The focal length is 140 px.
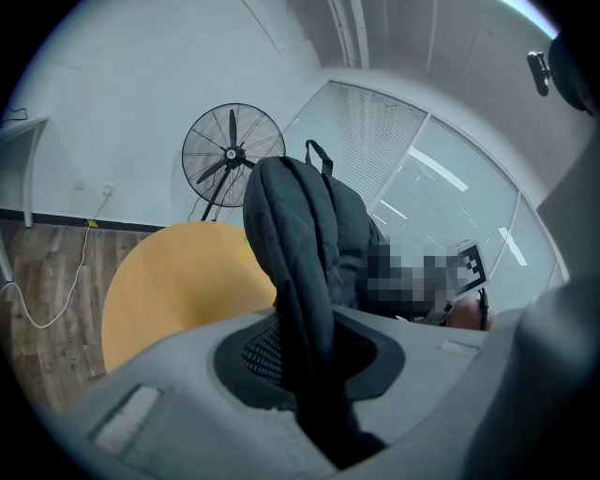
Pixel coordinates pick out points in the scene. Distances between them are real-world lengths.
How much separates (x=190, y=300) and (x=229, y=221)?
1.28 m

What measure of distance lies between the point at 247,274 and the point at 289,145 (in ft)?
4.01

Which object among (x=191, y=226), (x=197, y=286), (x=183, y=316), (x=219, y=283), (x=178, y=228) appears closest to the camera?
(x=183, y=316)

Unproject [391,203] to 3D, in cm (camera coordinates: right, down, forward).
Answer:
(60.7, -23.5, 86.4)

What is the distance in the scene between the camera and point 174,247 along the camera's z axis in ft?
1.03

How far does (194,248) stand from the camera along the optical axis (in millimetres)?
370

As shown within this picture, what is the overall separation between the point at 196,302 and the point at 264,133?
1090 millimetres

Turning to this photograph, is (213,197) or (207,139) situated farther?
(213,197)

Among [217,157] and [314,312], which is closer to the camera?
[314,312]

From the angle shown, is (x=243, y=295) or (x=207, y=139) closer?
(x=243, y=295)

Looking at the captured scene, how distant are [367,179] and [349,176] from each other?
0.456ft

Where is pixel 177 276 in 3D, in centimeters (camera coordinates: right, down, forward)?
(-29.1, 8.9, 26.1)

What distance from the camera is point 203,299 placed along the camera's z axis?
26.8 centimetres

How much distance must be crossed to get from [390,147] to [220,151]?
1.25 metres

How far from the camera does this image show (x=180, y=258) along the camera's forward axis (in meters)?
0.30

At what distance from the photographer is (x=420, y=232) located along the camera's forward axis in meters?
0.78

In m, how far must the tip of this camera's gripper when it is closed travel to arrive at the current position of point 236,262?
0.42

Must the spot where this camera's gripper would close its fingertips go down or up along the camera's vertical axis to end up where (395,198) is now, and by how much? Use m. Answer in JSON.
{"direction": "up", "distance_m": 0.329}

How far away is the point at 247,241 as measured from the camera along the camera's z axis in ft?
2.06

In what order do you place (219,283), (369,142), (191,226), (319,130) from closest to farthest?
1. (219,283)
2. (191,226)
3. (369,142)
4. (319,130)

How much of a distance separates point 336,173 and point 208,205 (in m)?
1.05

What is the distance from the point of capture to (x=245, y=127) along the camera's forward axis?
32.02 inches

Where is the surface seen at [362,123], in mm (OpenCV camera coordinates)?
(502, -970, 947)

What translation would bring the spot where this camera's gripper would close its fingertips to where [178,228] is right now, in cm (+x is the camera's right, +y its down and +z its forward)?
(-42.2, -8.7, 27.3)

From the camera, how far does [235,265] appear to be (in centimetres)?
44.1

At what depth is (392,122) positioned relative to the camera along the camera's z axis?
33.64 inches

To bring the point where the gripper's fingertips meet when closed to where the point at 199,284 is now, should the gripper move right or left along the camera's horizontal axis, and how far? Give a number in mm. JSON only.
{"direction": "left", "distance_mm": 258}
